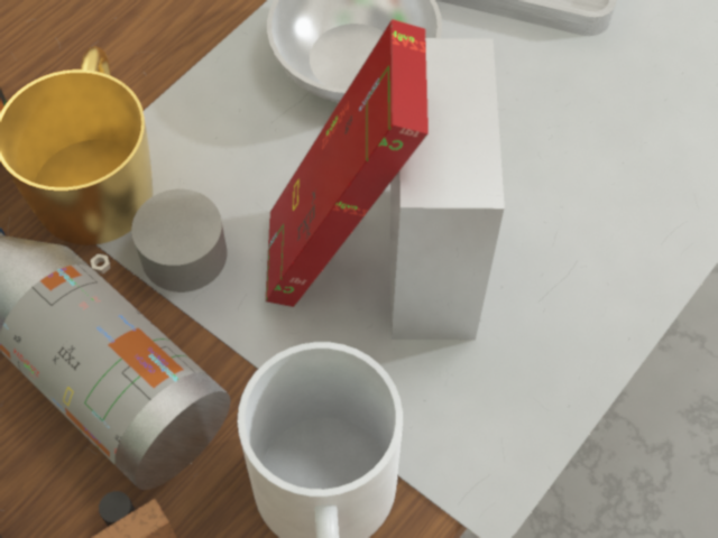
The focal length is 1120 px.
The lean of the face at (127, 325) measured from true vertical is 56°.
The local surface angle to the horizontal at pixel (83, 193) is 89°.
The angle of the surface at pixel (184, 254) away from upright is 90°.
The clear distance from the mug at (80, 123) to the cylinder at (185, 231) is 0.007 m.
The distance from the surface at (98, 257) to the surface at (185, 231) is 0.061 m.
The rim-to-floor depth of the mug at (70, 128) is 0.059 m.
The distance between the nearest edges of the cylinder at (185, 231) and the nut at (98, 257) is 0.018 m.
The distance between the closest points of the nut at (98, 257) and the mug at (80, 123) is 0.008 m.
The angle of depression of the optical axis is 61°.
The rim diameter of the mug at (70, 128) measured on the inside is 0.079 m.
